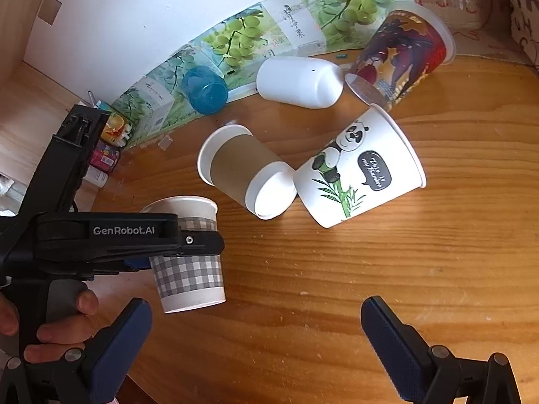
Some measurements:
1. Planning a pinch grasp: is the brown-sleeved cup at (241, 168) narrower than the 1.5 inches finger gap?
no
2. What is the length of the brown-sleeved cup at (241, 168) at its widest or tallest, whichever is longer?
Around 4.0 inches long.
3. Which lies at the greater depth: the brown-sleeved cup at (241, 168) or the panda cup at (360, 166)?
I'd go with the brown-sleeved cup.
